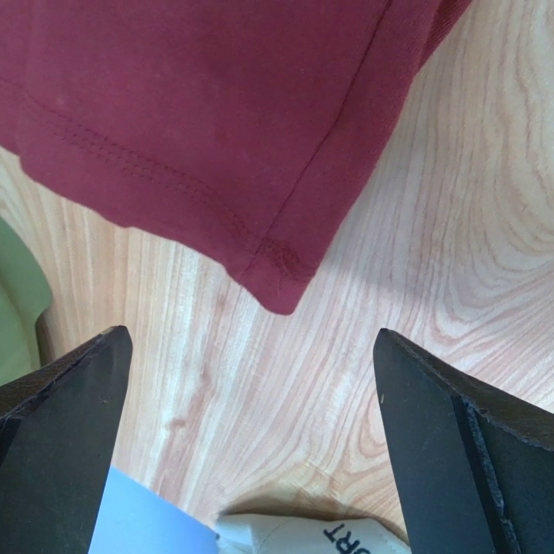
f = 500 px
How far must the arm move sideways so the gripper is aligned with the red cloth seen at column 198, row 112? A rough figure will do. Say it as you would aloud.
Two centimetres to the left

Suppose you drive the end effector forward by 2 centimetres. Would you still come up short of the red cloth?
Yes

